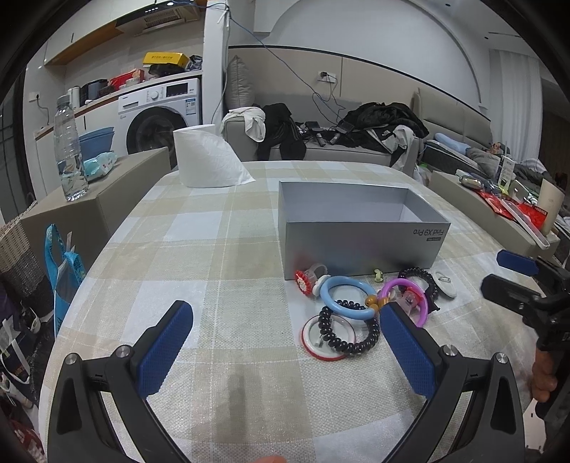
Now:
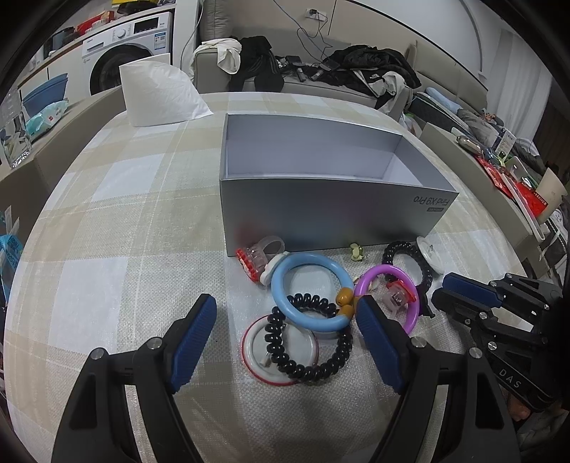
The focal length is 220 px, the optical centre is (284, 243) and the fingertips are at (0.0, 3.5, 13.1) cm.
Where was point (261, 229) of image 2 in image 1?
[311, 257]
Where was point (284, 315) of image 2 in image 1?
[331, 311]
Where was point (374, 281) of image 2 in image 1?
[391, 291]
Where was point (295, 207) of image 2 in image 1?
[335, 242]
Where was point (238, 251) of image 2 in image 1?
[296, 272]
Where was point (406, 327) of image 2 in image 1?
[420, 323]
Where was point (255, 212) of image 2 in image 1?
[309, 246]
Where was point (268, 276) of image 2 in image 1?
[317, 289]
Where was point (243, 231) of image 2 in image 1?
[299, 259]
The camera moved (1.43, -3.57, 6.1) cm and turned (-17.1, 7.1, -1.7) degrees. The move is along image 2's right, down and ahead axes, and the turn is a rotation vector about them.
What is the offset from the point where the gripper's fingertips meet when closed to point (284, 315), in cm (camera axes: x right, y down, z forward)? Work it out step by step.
In image 1: (331, 311)
Lens distortion: small
With the camera's turn undone = (331, 311) rotated by (17.1, -7.1, 1.7) degrees = (300, 244)
Shift in y = 244 − 315 = -71 px
Pixels from centre = 244 − 243 = 1 px
Depth = (focal length × move down − pixels from centre × move ahead) / shift = (220 × (-3.57) − 1 × 6.1) / (-71) = (-785.4 − 6.1) / (-71) = -791.5 / (-71) = 11.1 cm
Right of the camera ≈ 0.0 cm
Down from the camera ≈ 3.8 cm
Offset = (right, down, depth) − fingertips = (0.0, 3.8, 11.1) − (0.0, 3.5, 13.1) = (0.0, 0.3, -2.0) cm
Between the fingers? yes
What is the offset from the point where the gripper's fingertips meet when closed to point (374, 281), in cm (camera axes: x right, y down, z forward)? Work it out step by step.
In image 1: (391, 291)
Lens distortion: too large to triangulate
Estimated depth ≈ 14.0 cm
Right of the camera ≈ 6.1 cm
Down from the camera ≈ 2.6 cm
Offset = (right, down, depth) − fingertips = (6.1, 2.6, 14.0) − (0.0, 3.5, 13.1) = (6.1, -0.9, 0.9) cm
Between the fingers? no
